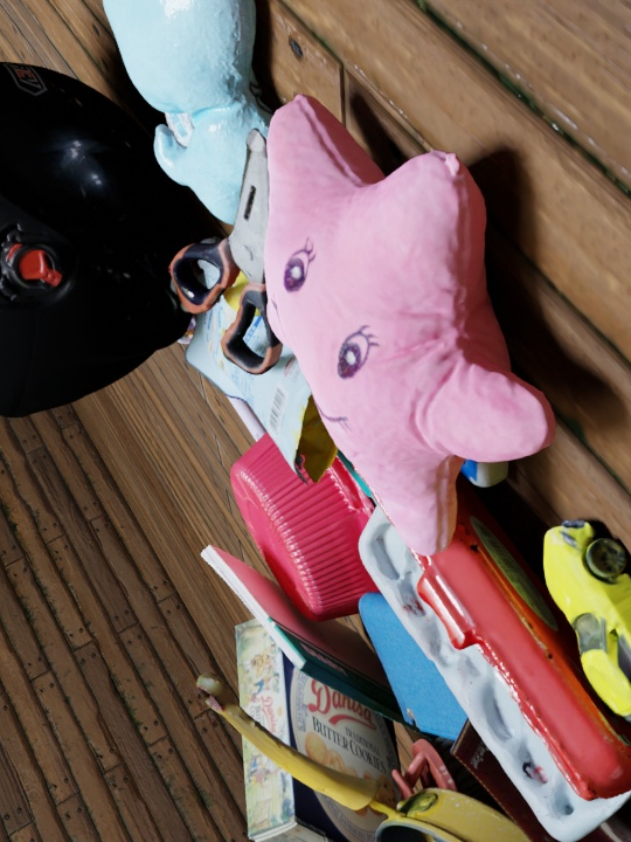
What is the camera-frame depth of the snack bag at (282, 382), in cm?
73.3
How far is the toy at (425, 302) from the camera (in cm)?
43.7
